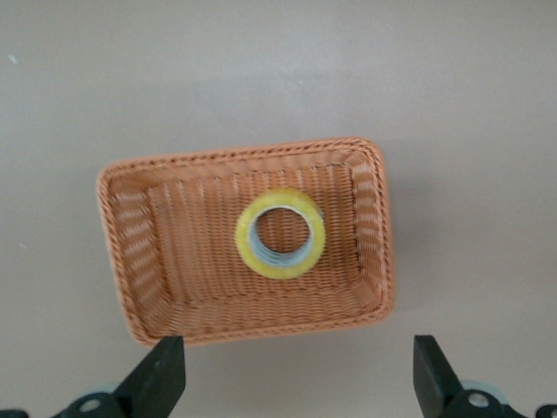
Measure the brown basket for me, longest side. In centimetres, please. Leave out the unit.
34
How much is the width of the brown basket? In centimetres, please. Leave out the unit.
24
